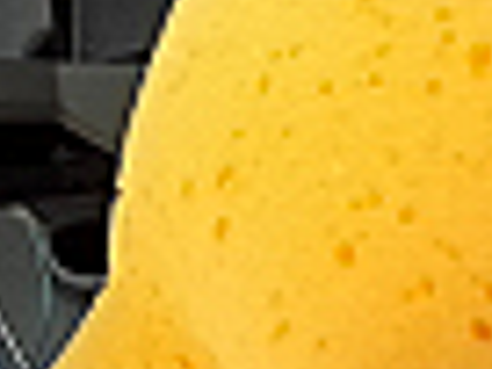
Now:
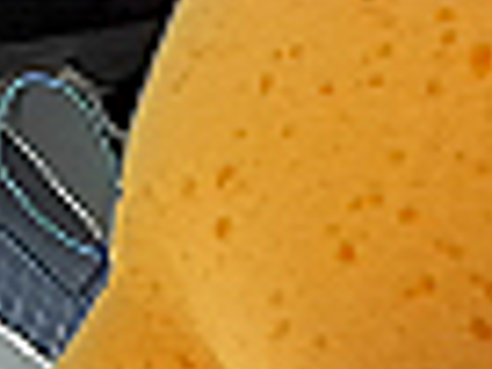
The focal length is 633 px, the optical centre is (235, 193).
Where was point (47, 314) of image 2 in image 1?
out of view
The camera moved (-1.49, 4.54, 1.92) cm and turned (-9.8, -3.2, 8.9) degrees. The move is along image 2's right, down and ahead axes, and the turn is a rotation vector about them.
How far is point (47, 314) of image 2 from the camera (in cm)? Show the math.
Same point in image 1: out of view, so can't triangulate
Depth by eye ≈ 115.3 cm
